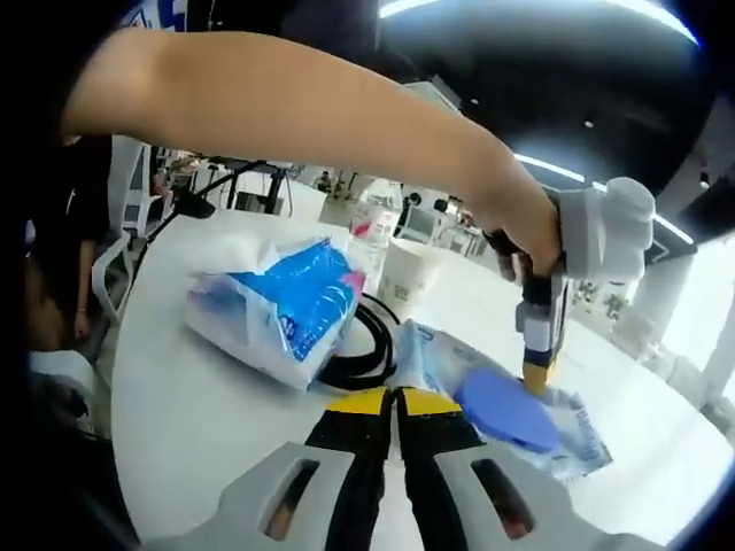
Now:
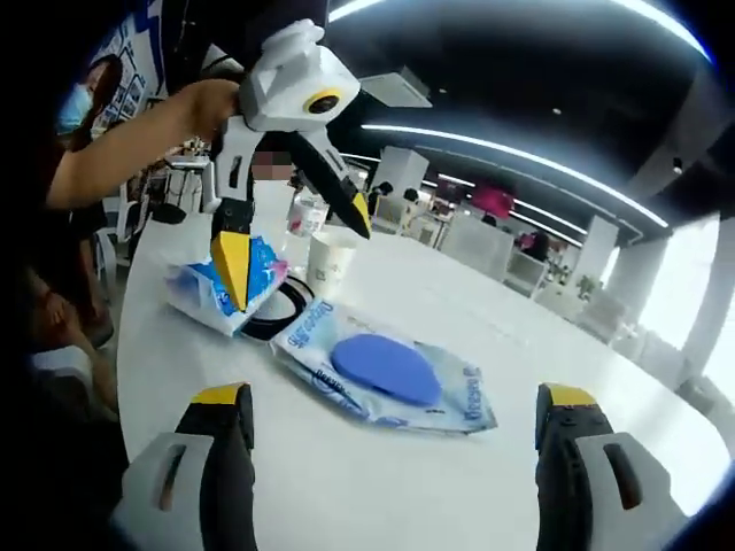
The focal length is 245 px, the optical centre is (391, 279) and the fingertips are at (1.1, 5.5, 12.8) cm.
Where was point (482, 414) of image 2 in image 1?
[599, 451]
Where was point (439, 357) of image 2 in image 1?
[549, 396]
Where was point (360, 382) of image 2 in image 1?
[496, 433]
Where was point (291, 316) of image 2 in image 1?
[378, 349]
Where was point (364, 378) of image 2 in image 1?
[499, 428]
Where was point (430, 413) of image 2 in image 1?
[556, 460]
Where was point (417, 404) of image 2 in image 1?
[544, 452]
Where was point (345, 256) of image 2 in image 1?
[433, 271]
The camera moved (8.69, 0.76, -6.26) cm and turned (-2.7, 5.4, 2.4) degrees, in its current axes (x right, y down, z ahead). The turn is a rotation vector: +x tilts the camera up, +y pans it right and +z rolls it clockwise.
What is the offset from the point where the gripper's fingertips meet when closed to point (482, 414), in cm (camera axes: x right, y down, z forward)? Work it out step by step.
Same point in image 1: (599, 451)
Lens distortion: too large to triangulate
Depth ≈ 19.2 cm
Right of the camera ≈ 8.6 cm
Down from the camera ≈ 12.7 cm
From the fingertips = (right, down, depth) − fingertips = (8.6, 12.7, 19.2) − (1.1, 5.5, 12.8) = (7.5, 7.2, 6.4) cm
Would the fingertips close on that exact spot? no
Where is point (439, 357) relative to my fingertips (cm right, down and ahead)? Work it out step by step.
Same point in image 1: (549, 396)
Lens distortion: too large to triangulate
Depth ≈ 27.2 cm
Right of the camera ≈ 5.6 cm
Down from the camera ≈ 9.2 cm
From the fingertips = (right, down, depth) − fingertips = (5.6, 9.2, 27.2) − (1.1, 5.5, 12.8) = (4.5, 3.7, 14.4) cm
Would the fingertips close on that exact spot? no
